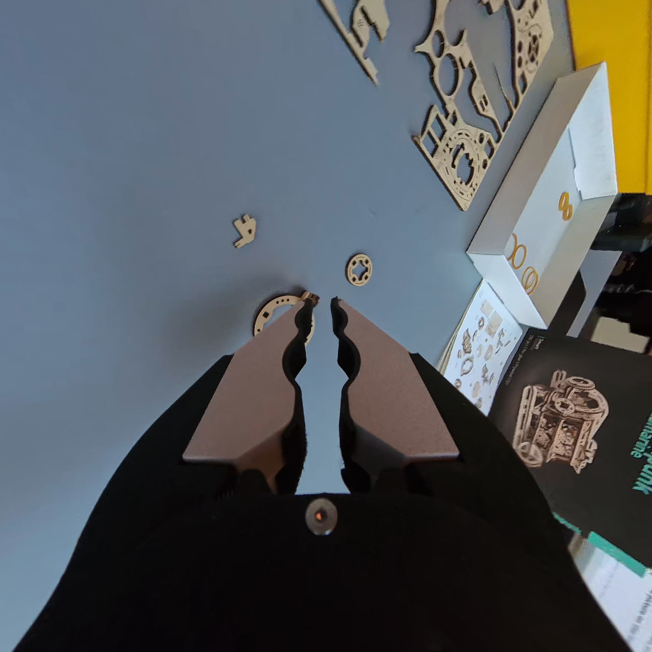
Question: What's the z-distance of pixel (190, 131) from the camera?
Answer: 12.0 cm

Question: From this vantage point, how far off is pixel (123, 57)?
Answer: 10.4 cm

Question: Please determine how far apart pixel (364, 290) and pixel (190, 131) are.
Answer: 13.4 cm

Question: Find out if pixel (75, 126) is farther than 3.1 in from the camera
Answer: Yep

